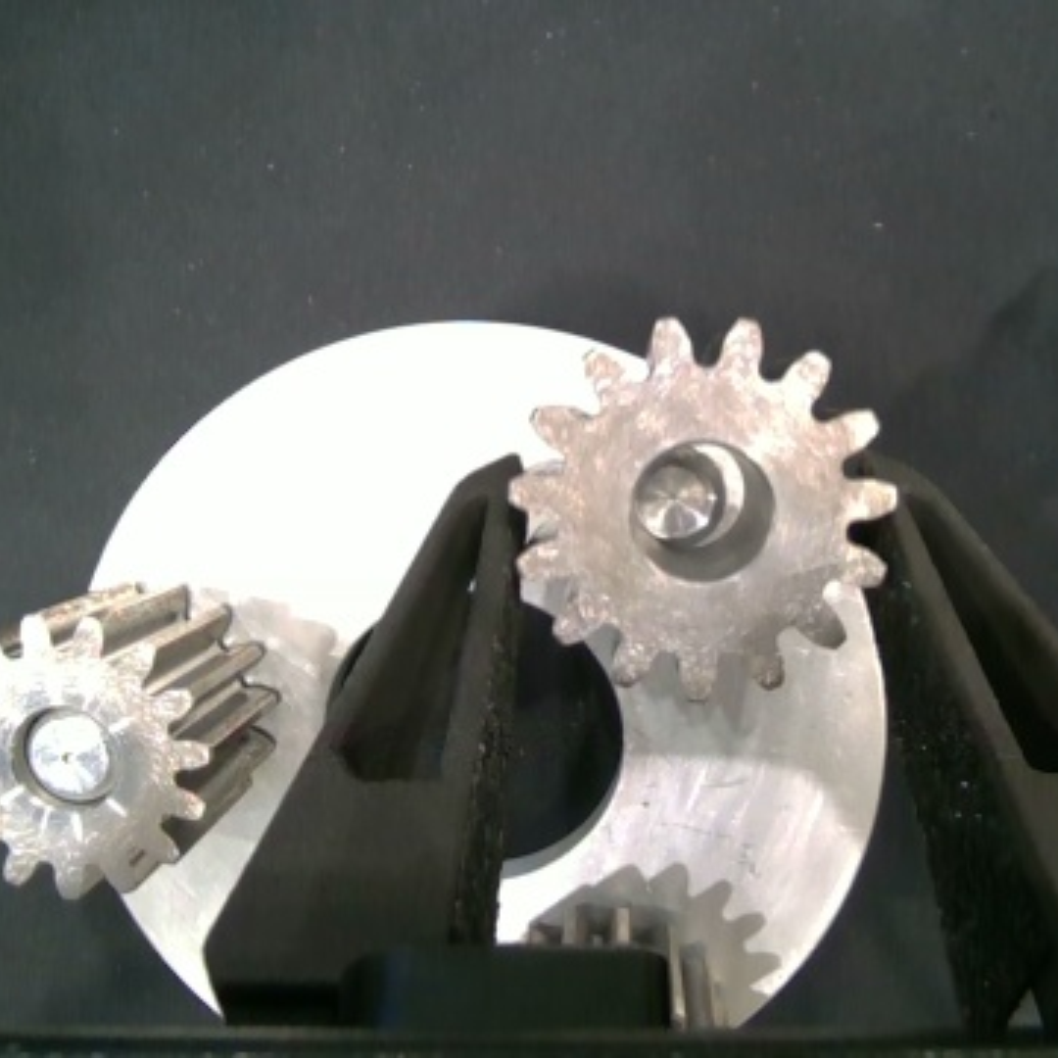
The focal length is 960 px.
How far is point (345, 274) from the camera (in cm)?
15.7
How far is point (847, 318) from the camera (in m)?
0.15
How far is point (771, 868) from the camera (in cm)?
15.9
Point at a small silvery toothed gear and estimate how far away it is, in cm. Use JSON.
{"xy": [104, 745], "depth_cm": 13.2}
